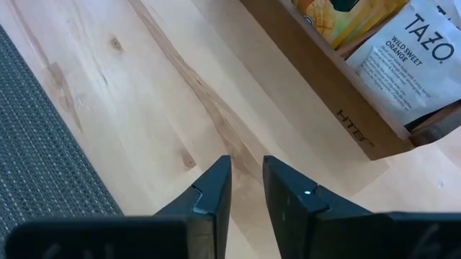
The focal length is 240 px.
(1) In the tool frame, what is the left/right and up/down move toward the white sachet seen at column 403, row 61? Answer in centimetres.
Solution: right by 10.6, then up by 4.4
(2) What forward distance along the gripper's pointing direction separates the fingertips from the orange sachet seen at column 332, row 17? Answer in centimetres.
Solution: 9.8
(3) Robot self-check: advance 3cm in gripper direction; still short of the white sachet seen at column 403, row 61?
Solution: Yes
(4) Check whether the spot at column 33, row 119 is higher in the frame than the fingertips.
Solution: Yes
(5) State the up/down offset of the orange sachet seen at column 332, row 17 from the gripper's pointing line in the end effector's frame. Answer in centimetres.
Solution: up by 7.3
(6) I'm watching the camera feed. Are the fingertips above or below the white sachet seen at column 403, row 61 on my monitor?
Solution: Below
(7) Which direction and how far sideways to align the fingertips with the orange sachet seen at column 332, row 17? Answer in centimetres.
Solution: right by 6.7
